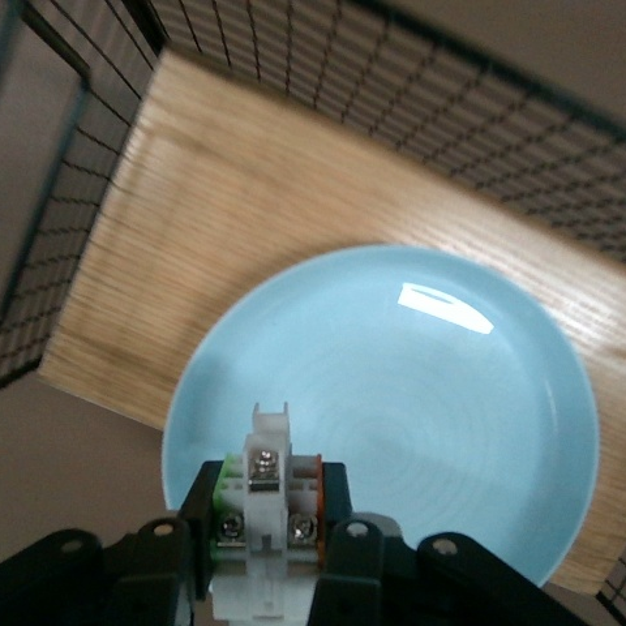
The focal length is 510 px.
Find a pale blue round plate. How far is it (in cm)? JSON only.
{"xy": [420, 371], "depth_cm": 22.1}
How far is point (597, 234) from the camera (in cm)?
21.1
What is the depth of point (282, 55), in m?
0.175
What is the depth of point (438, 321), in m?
0.217
